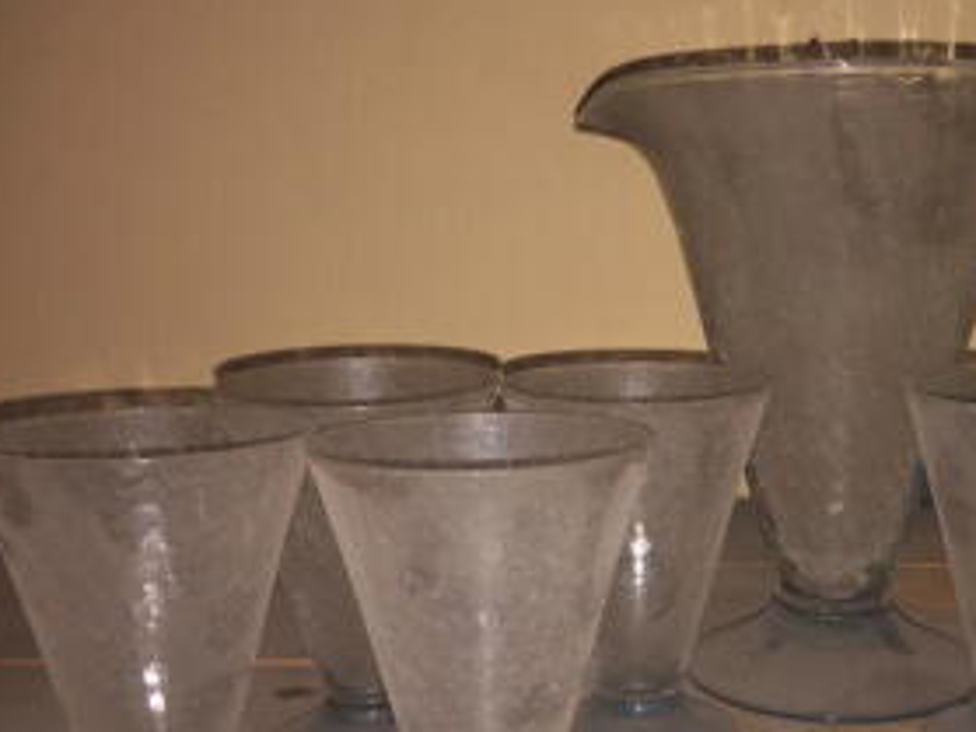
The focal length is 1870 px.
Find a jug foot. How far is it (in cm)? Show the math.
Position in the image: (834, 667)
Edge pixels: (694, 663), (970, 674)
Apparent size = sqrt((970 - 694)^2 + (674 - 663)^2) = 276 px
Physical size: about 9.0 cm
Depth = focal length * physical size / apparent size = 1870 * 9.0 / 276 = 61.0 cm
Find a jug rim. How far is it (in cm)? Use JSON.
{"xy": [834, 57], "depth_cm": 54.7}
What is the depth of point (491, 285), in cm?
81.9
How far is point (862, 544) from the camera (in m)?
0.621
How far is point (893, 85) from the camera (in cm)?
54.9
